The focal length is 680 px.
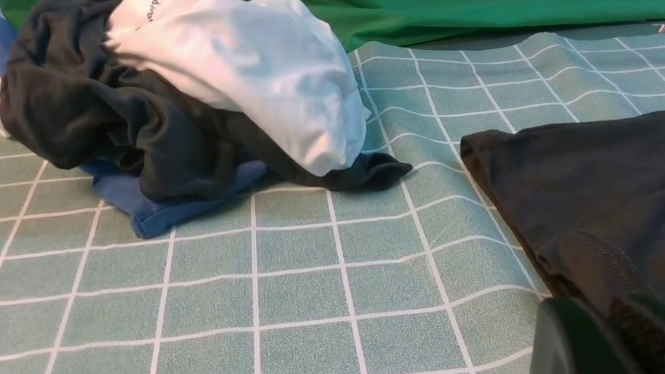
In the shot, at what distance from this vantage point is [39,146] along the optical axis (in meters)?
0.39

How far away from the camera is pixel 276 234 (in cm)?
39.4

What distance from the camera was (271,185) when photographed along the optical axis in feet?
1.43

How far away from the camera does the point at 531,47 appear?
23.08 inches

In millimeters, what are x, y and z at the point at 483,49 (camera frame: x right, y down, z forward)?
(131, -119, 593)

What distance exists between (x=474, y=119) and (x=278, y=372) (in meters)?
0.26

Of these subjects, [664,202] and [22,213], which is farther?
[22,213]

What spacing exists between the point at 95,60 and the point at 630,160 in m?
0.32

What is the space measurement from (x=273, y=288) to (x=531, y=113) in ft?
0.81

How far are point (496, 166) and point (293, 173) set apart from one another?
12.5 cm

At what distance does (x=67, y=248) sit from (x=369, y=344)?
18.8 cm

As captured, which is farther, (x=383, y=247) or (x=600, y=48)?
(x=600, y=48)

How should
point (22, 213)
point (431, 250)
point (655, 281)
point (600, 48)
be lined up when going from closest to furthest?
point (655, 281)
point (431, 250)
point (22, 213)
point (600, 48)

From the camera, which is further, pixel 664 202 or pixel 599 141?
pixel 599 141

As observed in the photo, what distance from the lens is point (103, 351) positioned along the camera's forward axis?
32.7cm

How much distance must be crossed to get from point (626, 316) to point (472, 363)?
0.695 feet

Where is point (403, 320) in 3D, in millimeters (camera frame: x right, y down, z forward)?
(34, 65, 333)

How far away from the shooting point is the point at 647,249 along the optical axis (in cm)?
30.2

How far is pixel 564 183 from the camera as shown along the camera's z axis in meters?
0.41

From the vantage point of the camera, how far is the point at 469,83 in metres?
0.54

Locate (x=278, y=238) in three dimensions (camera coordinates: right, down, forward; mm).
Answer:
(-31, 29, 392)

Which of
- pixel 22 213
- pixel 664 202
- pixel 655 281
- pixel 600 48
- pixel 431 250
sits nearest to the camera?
pixel 655 281

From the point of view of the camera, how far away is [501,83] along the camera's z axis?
0.54m
